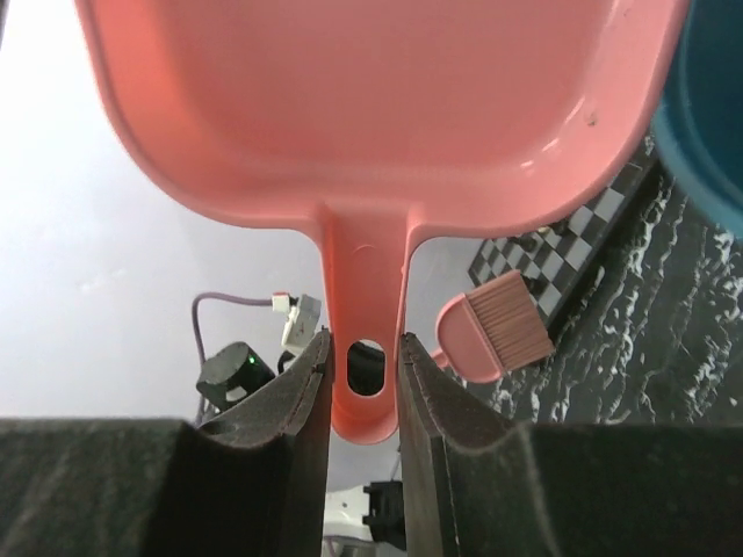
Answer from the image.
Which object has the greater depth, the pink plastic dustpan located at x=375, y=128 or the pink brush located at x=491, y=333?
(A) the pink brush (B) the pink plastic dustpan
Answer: (A)
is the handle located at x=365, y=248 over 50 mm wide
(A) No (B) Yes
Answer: (A)
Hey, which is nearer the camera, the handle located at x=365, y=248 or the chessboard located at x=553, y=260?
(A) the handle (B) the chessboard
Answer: (A)
